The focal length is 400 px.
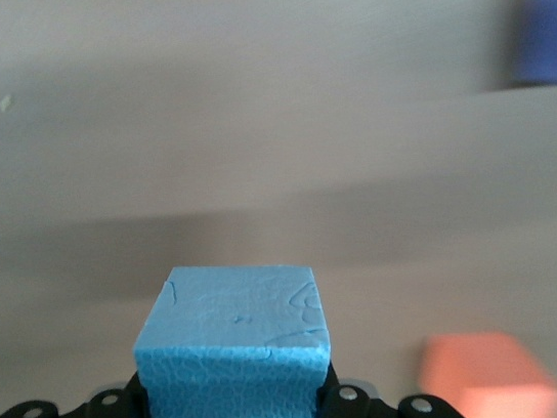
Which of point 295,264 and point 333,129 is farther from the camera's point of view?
point 295,264

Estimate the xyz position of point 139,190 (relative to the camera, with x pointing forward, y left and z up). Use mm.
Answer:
(261, 92, 13)

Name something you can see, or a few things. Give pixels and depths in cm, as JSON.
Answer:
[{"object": "light sky-blue block", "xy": [232, 361], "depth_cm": 11.9}, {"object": "orange block", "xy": [493, 391], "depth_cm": 29.0}]

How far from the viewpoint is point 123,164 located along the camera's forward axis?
253mm

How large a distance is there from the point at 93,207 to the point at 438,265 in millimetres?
257

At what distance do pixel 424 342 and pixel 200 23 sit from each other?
30.1 cm

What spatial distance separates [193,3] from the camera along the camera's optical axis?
22.1 cm

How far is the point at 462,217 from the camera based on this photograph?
0.295 meters

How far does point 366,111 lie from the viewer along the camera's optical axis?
0.256 metres

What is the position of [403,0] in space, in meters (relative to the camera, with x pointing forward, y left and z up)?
(0.231, -0.073, 0.121)

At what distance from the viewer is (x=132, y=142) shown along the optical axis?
9.76 inches

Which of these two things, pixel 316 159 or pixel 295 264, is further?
pixel 295 264

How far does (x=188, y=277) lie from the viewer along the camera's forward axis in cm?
15.5

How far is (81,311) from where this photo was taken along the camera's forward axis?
0.294 meters

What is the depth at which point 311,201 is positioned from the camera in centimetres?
27.7

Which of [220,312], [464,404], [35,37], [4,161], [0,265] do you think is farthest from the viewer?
[464,404]

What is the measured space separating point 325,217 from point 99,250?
0.161 m

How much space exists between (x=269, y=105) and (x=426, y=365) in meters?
0.264
